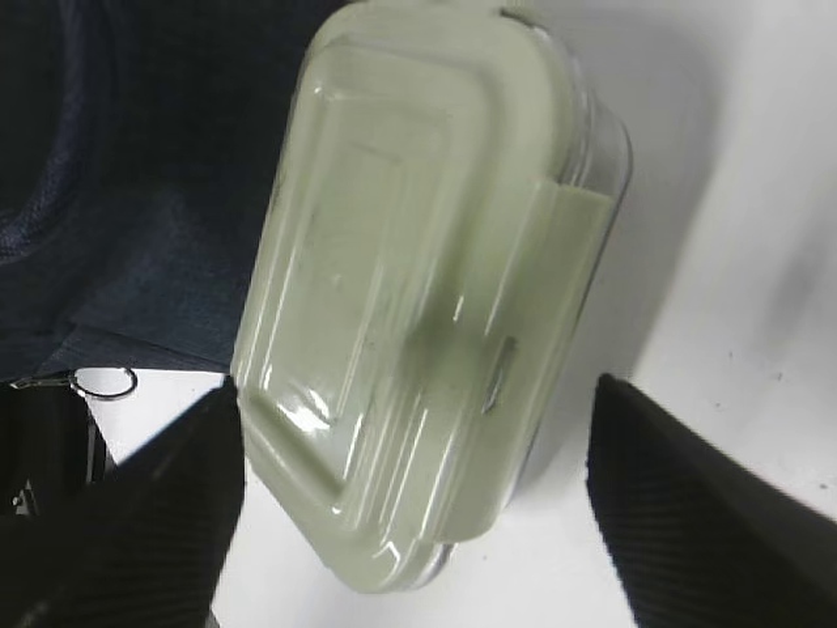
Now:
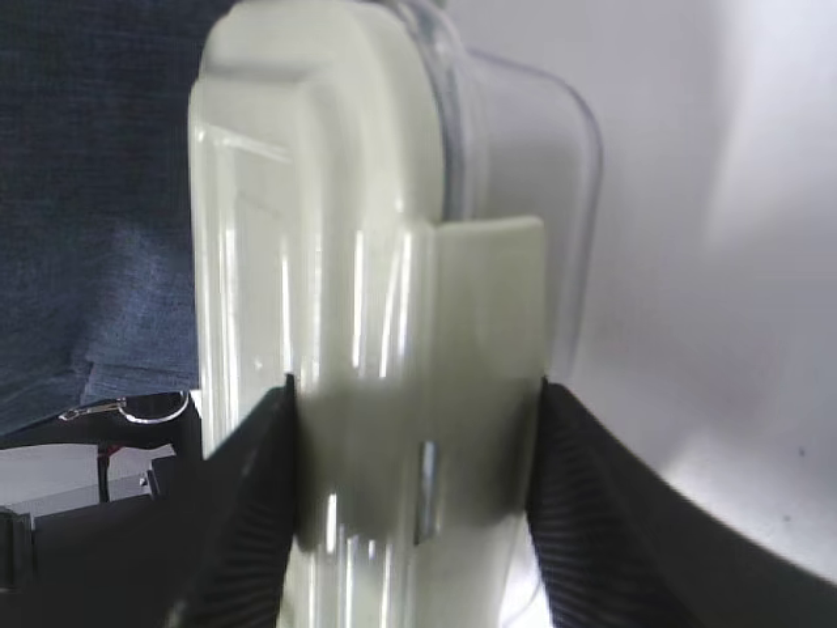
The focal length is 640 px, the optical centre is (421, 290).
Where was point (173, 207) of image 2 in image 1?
[206, 179]
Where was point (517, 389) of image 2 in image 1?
moved
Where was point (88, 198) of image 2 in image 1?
[140, 156]
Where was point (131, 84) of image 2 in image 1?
[197, 65]
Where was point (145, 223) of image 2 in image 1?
[180, 189]
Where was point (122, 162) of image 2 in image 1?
[176, 130]
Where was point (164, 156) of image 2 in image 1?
[210, 132]
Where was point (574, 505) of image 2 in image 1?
on the gripper
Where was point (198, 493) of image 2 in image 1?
on the gripper
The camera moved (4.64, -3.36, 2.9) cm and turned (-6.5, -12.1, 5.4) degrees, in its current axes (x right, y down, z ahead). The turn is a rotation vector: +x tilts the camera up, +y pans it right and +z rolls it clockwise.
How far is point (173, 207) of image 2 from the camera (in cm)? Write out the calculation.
Match in image 1: (206, 179)
Lens distortion: small
Corrected for the turn = (206, 179) rotated by (6.5, 12.1, -5.4) degrees = (333, 124)
Parallax in x = 333 - 173 = 160 px
Pixels from centre = 333 - 421 = -88 px
Depth = (focal length * move right - pixels from centre * move ahead) / parallax = (640 * 4.64 - (-88) * 2.9) / 160 = (2969.6 - (-255.2)) / 160 = 3224.8 / 160 = 20.2 cm
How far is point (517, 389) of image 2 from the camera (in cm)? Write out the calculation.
Match in image 1: it moved, so can't triangulate
Depth: about 10.0 cm
